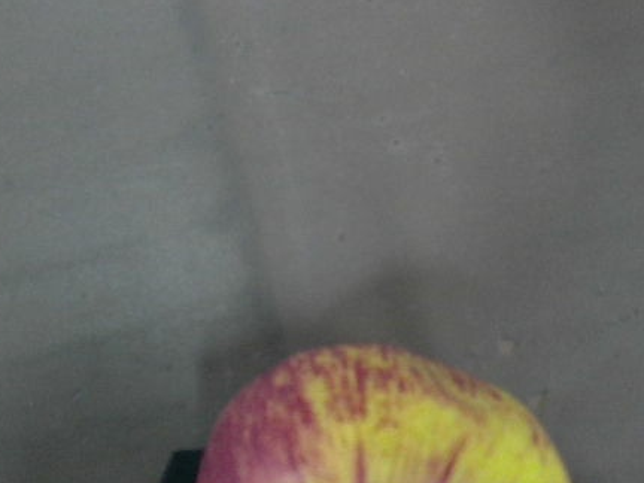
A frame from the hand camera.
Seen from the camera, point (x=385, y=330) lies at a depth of 0.159 m.
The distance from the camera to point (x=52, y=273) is 0.159 m.
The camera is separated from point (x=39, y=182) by 0.156 m.
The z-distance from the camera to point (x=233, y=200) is 0.156 m.
